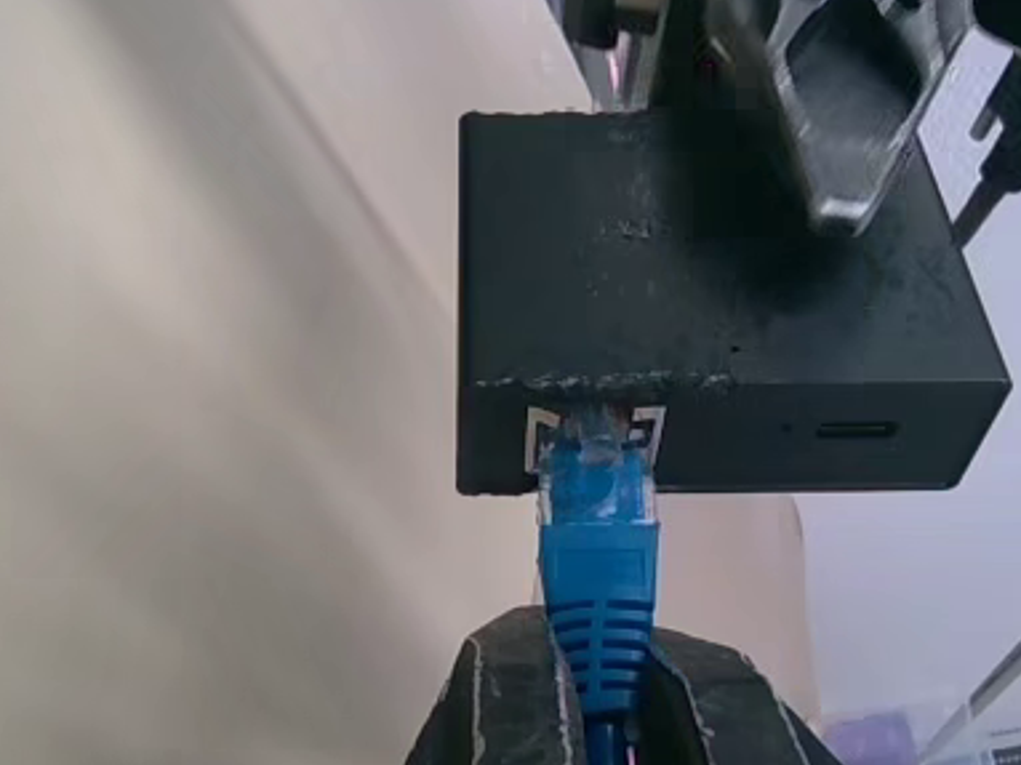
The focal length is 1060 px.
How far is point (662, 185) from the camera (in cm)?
11.3
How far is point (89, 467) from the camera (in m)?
0.199
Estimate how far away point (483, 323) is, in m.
0.106
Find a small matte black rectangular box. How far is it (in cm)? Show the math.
Position in the image: (643, 267)
Endpoints: (462, 304), (977, 297)
Apparent span = sqrt((977 - 462)^2 + (304 - 297)^2) = 515 px
True span: about 5.2 cm
Depth = focal length * true span / apparent span = 1060 * 5.2 / 515 = 10.7 cm
